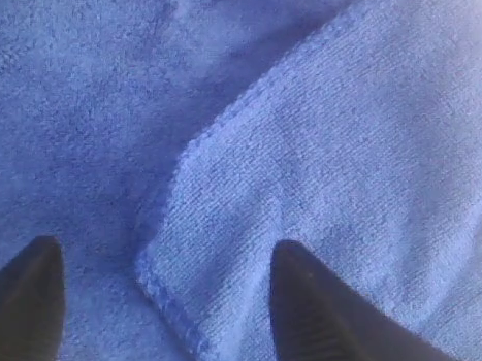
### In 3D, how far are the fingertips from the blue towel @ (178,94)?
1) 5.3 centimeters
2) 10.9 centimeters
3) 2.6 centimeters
1

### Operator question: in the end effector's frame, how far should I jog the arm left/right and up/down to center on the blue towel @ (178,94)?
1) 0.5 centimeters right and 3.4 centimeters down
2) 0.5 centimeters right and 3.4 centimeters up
2

